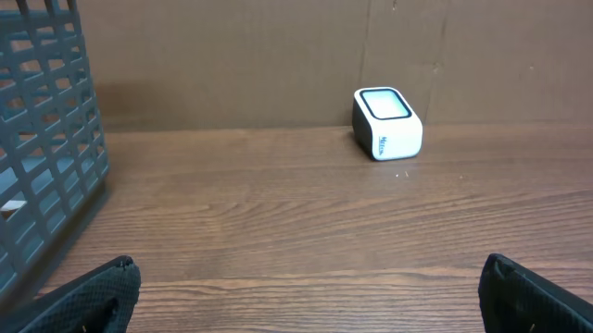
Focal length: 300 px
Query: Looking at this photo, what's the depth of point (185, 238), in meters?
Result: 0.34 m from the camera.
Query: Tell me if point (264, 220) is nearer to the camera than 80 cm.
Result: Yes.
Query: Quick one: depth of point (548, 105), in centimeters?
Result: 63 cm, roughly.
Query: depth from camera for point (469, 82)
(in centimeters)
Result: Point (469, 82) sits about 60 cm away.
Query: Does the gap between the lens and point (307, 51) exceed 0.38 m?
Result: Yes.
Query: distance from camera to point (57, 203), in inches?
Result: Approximately 12 in.
